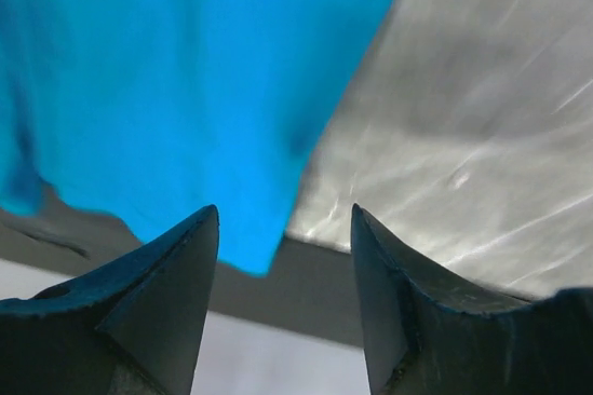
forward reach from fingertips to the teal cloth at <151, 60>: 2.3 inches
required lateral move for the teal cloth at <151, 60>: left
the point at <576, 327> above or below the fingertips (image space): below
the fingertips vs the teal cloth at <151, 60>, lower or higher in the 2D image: lower
